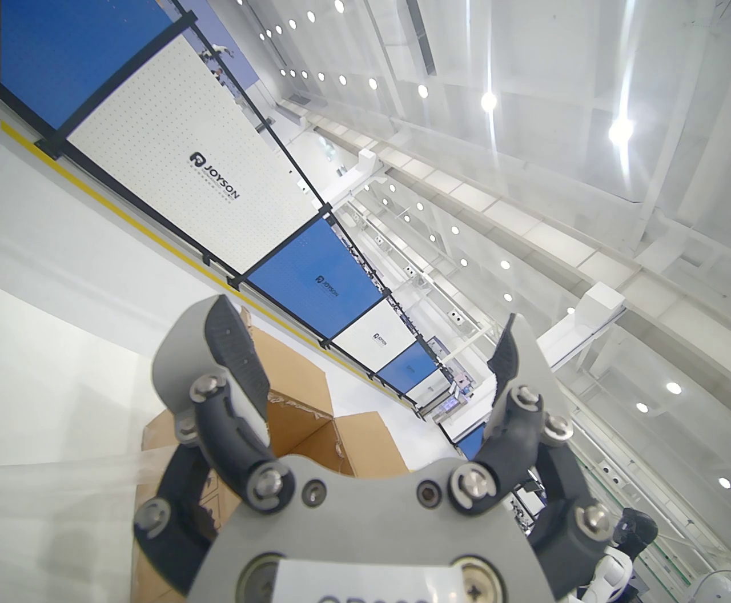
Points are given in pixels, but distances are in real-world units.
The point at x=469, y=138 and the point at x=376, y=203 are 3.91 m apart.
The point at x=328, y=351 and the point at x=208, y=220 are 2.23 m apart.
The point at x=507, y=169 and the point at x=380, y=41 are 5.49 m apart.
